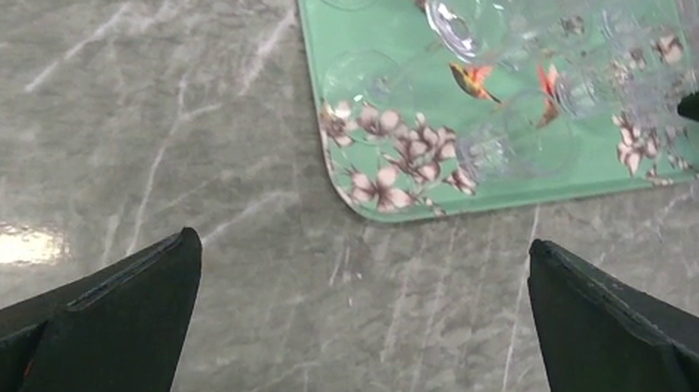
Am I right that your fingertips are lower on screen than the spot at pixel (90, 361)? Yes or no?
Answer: No.
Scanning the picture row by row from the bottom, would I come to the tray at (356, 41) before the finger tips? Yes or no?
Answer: No.
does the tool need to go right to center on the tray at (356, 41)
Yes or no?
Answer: No.
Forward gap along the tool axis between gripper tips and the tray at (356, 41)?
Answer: About 27.3 cm.
